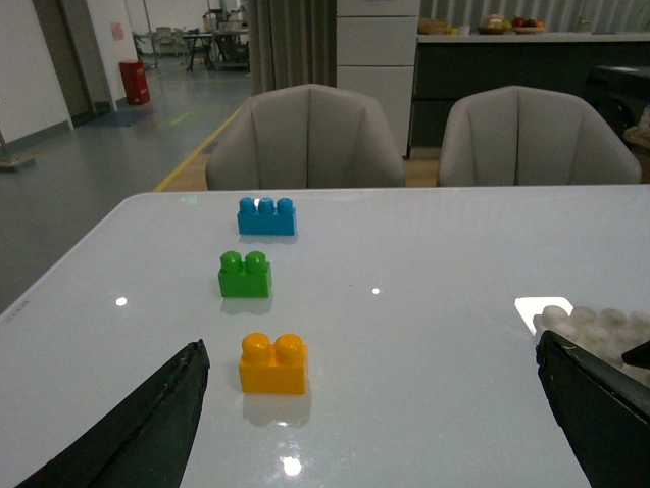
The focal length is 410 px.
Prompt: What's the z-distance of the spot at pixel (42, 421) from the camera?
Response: 15.2 inches

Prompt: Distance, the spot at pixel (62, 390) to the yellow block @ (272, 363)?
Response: 9.1 inches

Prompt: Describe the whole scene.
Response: A glossy white table holds three toy blocks in blue, green and orange, with a pale bumpy object at the right edge. Two black gripper fingers reach in from the lower corners. Behind the table are two greyish chairs, a dark counter with items on top, and a hallway-like area with a red bin.

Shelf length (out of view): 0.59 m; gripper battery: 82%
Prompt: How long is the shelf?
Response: 0.59 m

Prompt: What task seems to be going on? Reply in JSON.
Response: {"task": "picking up or arranging toy blocks on a table"}

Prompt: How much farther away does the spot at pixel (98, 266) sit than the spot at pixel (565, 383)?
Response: 21.2 inches

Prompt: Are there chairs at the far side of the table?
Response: Yes, two chairs are at the far side of the table.

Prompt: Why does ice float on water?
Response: Ice floats because it is less dense than liquid water.

